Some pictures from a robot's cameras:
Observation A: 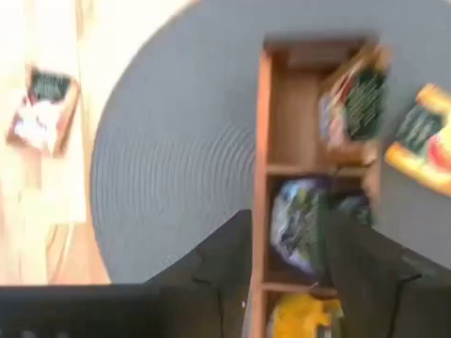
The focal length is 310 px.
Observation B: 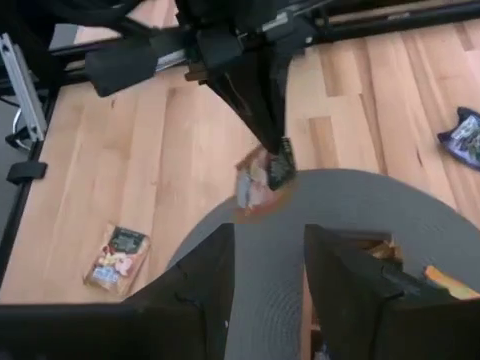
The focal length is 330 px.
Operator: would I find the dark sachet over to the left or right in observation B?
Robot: right
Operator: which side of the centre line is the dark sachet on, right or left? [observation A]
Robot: right
